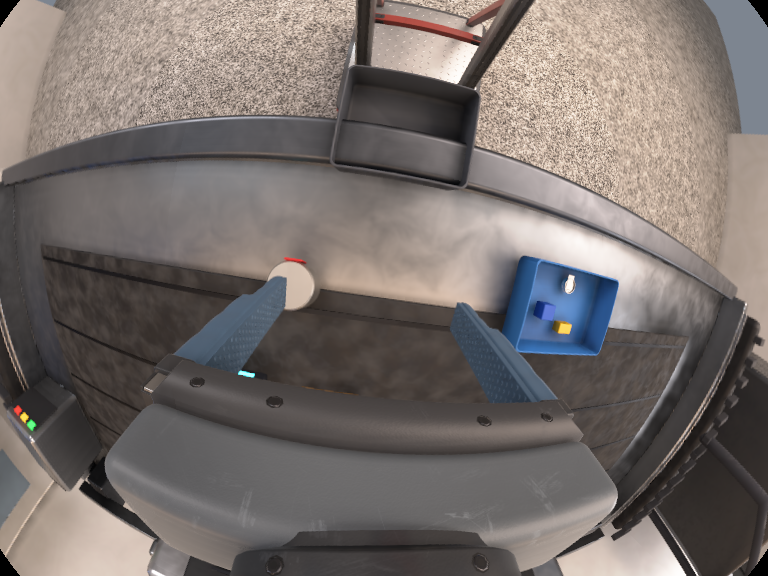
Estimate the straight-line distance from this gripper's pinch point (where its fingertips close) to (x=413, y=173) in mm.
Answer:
188

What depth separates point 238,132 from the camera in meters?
0.281

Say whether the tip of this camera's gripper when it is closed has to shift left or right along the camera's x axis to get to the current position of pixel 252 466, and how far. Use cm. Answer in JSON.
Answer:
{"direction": "left", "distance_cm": 1.7}

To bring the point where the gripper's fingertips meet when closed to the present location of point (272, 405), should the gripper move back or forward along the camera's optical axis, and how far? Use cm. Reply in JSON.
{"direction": "back", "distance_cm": 14.4}

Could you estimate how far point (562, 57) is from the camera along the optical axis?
0.940 meters

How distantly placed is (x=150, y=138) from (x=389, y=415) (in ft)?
1.537

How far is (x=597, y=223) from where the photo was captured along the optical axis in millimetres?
337

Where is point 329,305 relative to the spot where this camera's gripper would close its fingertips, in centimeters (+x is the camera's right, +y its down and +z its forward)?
(-6.9, 1.3, 19.1)

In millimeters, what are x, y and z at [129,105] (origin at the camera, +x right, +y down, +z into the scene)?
(-1479, -1061, 884)

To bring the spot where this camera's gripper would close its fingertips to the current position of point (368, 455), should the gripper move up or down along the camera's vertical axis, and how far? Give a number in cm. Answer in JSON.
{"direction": "down", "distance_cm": 2.5}

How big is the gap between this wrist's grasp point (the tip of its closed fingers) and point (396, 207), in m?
0.206

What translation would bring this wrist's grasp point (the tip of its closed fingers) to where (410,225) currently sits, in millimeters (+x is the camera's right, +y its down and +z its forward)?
(46, -99, 172)

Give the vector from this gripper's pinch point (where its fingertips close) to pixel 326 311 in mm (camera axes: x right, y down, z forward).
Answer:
(-73, 21, 191)

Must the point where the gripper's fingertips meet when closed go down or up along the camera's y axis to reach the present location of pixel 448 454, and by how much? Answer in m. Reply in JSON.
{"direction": "down", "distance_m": 0.029}

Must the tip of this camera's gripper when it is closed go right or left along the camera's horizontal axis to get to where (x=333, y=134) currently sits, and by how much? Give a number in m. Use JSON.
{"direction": "left", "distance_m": 0.050}

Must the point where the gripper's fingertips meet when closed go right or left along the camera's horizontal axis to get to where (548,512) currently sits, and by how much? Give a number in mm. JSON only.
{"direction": "right", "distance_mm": 46}

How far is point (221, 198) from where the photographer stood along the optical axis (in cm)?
35.1

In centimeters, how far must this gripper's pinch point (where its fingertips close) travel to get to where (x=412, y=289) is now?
20.7

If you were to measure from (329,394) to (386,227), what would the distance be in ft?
1.070

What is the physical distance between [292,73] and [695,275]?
5.345 ft
